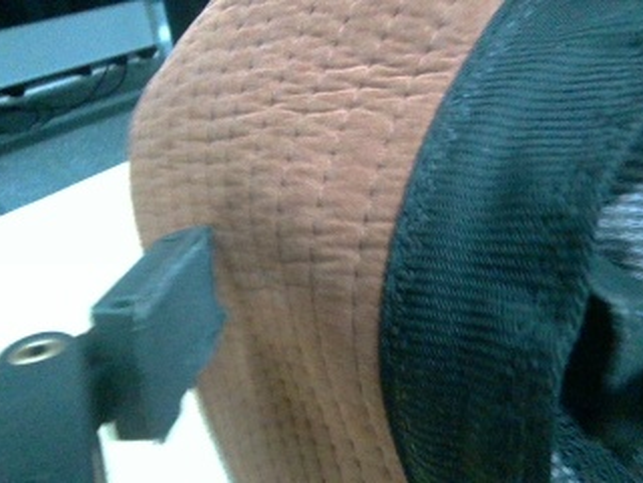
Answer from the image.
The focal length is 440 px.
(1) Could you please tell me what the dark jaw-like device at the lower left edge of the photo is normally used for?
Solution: Gripping and holding objects
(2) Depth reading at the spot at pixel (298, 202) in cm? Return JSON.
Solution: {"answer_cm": 9}
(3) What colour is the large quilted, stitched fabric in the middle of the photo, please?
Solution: Brown
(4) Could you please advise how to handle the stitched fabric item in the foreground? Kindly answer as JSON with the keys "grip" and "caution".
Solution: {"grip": "hold gently but securely by an edge", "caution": "avoid snagging or pulling the stitching"}
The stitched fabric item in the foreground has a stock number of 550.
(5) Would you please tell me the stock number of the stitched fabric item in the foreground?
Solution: 550
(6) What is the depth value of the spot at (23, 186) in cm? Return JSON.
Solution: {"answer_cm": 139}
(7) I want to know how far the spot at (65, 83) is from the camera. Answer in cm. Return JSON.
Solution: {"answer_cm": 178}
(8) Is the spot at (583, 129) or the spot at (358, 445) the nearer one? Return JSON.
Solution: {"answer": "spot at (583, 129)"}
